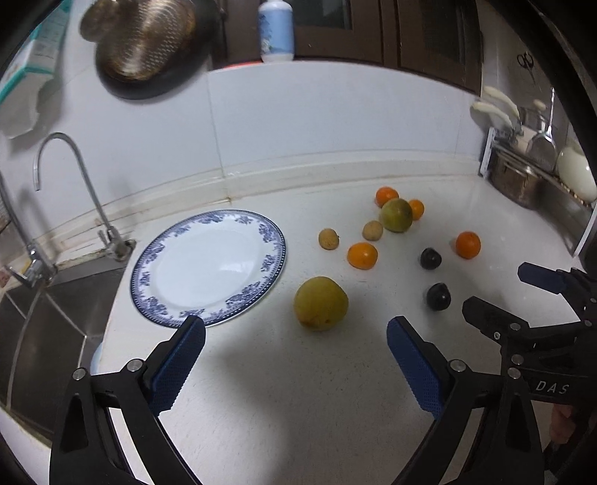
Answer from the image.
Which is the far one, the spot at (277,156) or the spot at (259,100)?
Probably the spot at (277,156).
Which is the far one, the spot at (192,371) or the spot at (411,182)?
Probably the spot at (411,182).
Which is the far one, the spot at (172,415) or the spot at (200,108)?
Probably the spot at (200,108).
